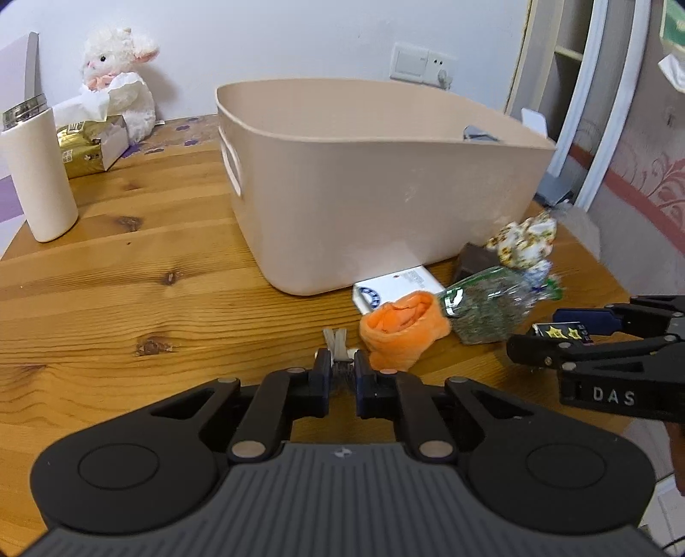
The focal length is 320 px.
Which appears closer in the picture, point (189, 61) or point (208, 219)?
point (208, 219)

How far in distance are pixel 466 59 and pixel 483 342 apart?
2.506ft

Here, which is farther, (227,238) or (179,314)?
(227,238)

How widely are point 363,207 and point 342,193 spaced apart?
0.060 ft

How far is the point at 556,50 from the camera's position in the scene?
588 mm

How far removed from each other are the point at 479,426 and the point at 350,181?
0.420ft

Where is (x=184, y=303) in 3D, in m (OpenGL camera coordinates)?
(-0.113, -0.018, -0.206)

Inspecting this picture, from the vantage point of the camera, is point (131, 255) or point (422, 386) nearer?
point (422, 386)

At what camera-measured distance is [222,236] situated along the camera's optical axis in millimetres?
264

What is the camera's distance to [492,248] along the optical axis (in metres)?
0.258

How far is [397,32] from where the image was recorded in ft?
1.779

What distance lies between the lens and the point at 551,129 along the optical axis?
0.787 meters

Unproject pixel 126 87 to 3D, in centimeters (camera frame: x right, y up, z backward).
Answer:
(-35.0, 30.7, -35.4)

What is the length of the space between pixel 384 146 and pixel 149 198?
284 millimetres

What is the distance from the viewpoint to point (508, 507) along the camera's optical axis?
3.9 cm

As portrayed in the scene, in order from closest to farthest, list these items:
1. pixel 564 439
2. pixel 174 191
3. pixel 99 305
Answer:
1. pixel 564 439
2. pixel 99 305
3. pixel 174 191

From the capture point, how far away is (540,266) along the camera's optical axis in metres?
0.254

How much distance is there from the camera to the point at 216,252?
0.817 ft

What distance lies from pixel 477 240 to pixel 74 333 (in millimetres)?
336

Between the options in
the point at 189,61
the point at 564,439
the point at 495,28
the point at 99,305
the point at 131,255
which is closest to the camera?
the point at 564,439

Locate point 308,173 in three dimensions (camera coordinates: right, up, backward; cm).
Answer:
(-1.7, 5.0, -14.7)

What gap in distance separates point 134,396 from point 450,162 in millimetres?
235

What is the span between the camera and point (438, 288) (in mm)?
225
